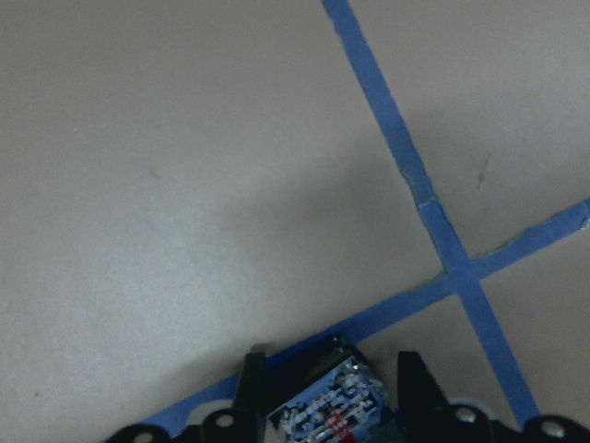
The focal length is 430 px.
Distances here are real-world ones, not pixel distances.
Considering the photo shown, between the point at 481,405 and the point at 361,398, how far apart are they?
61 mm

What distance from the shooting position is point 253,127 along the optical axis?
0.164 metres

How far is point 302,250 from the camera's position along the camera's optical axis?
164 millimetres

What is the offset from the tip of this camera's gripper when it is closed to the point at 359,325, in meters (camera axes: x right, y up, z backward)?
(0.011, 0.018, -0.004)

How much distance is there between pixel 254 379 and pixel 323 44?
0.416 ft

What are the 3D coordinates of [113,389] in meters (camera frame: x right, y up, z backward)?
(-0.066, -0.060, -0.155)

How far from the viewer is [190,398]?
0.515ft

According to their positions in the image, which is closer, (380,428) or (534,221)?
(380,428)

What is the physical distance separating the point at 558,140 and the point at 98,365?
0.201 metres

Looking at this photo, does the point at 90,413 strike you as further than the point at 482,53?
No

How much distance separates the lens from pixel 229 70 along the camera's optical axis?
0.164 metres

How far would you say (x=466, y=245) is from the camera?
0.559 ft

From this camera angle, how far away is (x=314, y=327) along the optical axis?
0.163 m

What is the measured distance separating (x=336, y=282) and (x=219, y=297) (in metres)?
0.044

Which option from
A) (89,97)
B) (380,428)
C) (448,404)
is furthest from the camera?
(89,97)

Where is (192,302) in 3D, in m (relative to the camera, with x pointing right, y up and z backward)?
(-0.039, -0.029, -0.159)

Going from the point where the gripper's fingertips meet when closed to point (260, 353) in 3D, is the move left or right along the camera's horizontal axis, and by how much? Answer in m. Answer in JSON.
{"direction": "left", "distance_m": 0.026}

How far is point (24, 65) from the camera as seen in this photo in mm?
157

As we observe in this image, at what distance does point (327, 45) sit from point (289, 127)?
3.6 centimetres

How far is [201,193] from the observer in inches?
6.34

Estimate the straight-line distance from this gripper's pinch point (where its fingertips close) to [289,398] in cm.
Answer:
2.4

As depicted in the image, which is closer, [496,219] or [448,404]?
[448,404]

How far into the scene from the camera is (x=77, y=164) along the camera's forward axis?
157mm

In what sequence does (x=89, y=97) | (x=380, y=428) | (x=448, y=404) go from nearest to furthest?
(x=448, y=404) < (x=380, y=428) < (x=89, y=97)

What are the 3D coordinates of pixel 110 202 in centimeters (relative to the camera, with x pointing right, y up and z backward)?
(-6.9, 0.8, -15.8)

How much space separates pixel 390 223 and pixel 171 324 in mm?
92
